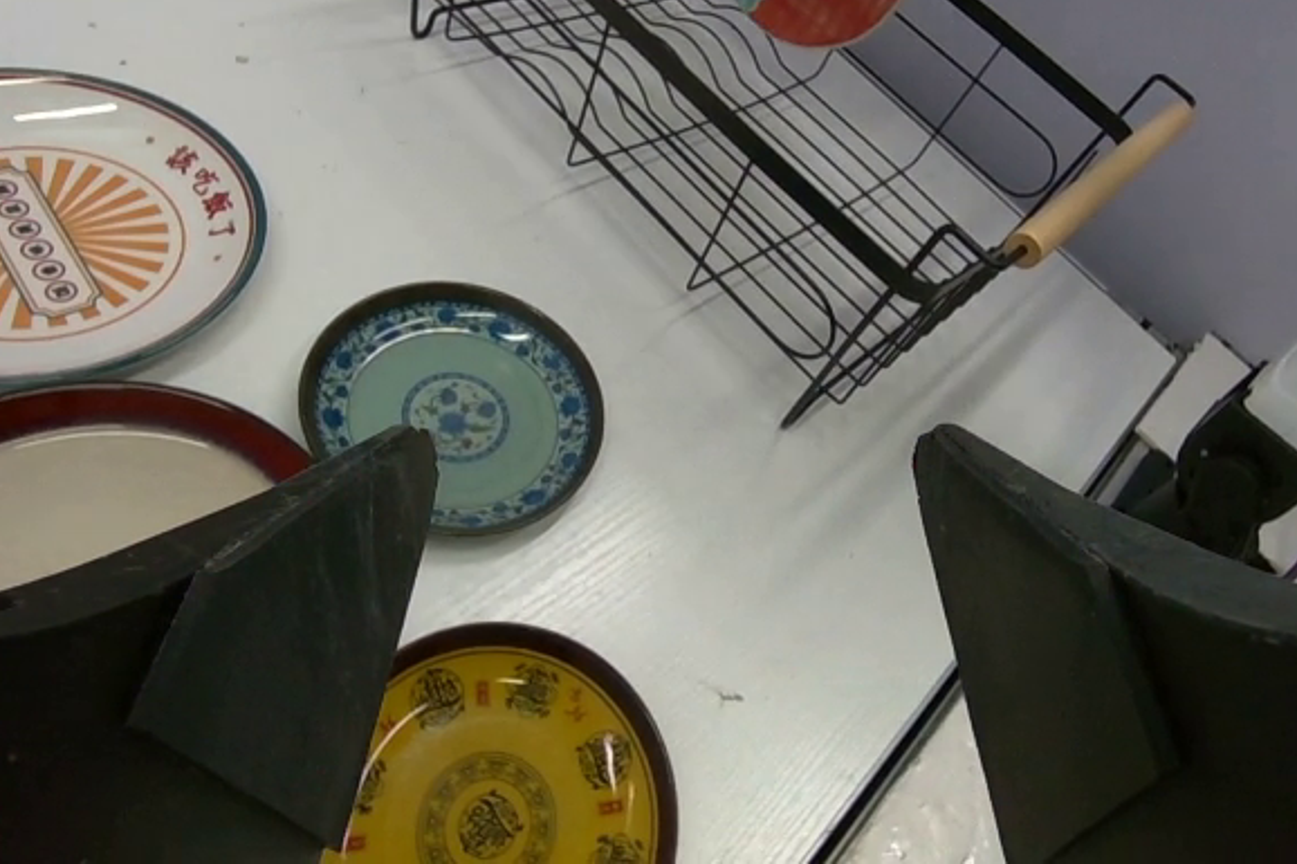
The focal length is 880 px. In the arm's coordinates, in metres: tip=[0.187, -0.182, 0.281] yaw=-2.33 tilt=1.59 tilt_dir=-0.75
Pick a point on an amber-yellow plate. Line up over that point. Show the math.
Amber-yellow plate: at (492, 752)
Where the gripper would land: (444, 797)
Offset right in the image: about 0.016 m
Offset up in the image: about 0.018 m
Image right, in the arm's axes = (cos(yaw), sin(yaw)) = (cos(-2.33), sin(-2.33)) = (-0.688, -0.725)
Image up, in the arm's axes = (-sin(yaw), cos(yaw)) = (0.725, -0.688)
Move = offset right * image right + offset up * image up = 0.016 * (-0.688, -0.725) + 0.018 * (0.725, -0.688) = (0.002, -0.024) m
Goal = tip + move = (0.187, -0.182) + (0.002, -0.024) = (0.189, -0.206) m
Distance to move = sqrt(0.002^2 + (-0.024)^2) = 0.024 m
Lined up before the move (within 0.02 m)? 0.024 >= 0.02, so no
